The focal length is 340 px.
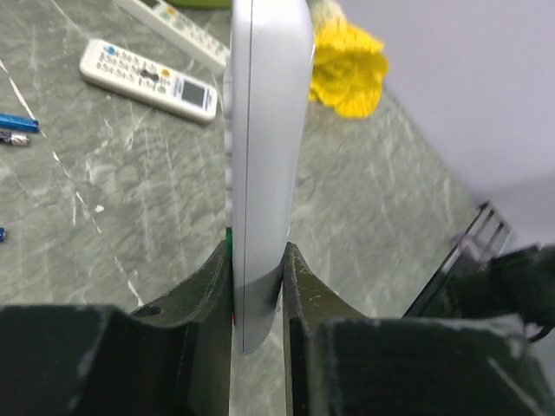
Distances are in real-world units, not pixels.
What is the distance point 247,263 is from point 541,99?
66.2 centimetres

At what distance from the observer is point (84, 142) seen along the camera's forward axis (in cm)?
29.5

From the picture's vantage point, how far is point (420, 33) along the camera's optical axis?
0.634 m

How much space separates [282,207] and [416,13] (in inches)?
27.25

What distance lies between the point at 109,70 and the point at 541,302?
493 millimetres

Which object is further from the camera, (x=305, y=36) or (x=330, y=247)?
(x=330, y=247)

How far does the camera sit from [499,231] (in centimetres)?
63.8

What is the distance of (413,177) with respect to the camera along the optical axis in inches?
22.19

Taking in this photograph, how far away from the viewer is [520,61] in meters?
0.554

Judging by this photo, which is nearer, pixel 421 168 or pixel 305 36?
pixel 305 36

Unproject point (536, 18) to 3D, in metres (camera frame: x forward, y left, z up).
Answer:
(0.525, -0.405, 0.299)

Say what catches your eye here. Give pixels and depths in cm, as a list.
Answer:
- remote control (264,156): 8.6 cm

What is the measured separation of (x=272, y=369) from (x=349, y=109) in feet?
1.314

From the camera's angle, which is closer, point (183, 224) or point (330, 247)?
point (183, 224)

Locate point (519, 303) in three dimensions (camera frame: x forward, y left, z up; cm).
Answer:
(37.3, -26.9, -10.4)

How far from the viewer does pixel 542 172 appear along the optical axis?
23.29 inches

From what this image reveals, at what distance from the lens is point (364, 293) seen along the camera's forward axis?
38.8 centimetres

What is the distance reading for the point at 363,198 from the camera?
0.468m
